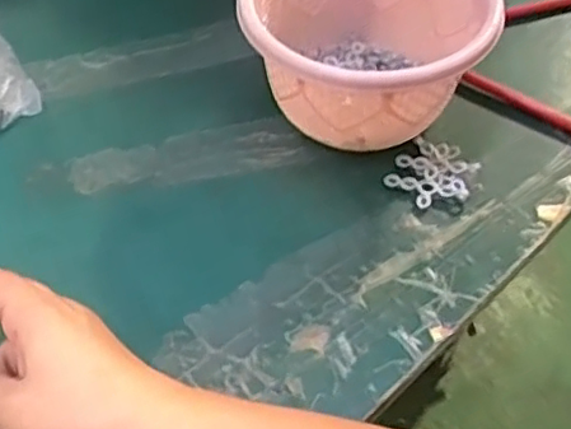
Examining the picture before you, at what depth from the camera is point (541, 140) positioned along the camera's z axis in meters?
0.49

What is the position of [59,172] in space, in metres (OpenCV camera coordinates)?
(-0.144, -0.027, 0.472)

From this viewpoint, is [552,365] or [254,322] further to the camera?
[552,365]

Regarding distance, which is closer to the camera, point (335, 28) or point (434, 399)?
point (335, 28)

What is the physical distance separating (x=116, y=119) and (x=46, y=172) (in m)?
0.06

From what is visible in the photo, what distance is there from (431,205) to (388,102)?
72 millimetres

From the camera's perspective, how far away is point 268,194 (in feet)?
1.51

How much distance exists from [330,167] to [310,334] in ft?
0.39

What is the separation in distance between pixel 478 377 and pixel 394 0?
0.77 metres

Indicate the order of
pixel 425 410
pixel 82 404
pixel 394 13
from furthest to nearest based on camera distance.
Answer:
pixel 425 410 → pixel 394 13 → pixel 82 404

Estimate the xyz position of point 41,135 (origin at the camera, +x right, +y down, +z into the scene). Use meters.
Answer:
(-0.162, -0.052, 0.491)

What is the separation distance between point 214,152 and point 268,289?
10.8 cm

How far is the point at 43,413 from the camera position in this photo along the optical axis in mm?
307

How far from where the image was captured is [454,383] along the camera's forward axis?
1.14 metres

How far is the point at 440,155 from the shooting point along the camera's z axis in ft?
1.53

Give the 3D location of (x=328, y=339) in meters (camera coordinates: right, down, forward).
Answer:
(0.023, 0.066, 0.398)

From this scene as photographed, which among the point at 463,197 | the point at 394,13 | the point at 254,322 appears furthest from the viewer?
the point at 394,13

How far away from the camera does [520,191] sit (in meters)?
0.45

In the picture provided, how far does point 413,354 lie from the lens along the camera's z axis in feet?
1.29

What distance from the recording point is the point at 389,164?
0.47m

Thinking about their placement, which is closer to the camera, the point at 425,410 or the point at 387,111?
the point at 387,111

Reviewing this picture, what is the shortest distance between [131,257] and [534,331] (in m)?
0.91

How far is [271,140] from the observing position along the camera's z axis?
1.600 ft
